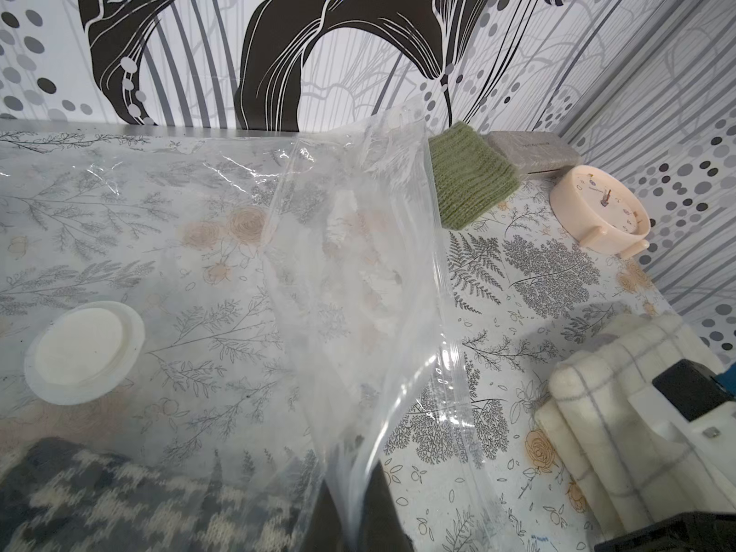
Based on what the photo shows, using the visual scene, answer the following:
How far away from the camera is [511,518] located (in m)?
0.232

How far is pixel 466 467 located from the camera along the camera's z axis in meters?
0.239

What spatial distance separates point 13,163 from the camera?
0.234 meters

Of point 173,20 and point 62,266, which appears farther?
point 173,20

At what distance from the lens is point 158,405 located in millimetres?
192

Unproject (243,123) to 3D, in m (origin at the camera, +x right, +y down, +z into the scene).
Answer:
(-0.147, -0.167, 0.358)

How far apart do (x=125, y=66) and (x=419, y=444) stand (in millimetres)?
402

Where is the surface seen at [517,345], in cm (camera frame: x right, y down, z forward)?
(14.5, 6.4, 31.3)

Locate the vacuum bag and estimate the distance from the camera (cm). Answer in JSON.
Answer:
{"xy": [198, 249], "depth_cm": 25.2}

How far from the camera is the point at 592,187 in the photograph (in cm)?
46.3

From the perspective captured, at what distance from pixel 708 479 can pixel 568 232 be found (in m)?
0.281

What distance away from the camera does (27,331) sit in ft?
0.610

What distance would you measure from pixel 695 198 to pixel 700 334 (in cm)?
17.7

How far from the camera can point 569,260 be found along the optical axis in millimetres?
410

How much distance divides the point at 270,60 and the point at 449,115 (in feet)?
0.858

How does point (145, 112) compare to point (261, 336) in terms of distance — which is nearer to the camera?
point (261, 336)

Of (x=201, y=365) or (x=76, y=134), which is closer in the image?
(x=201, y=365)

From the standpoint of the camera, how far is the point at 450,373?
274 millimetres
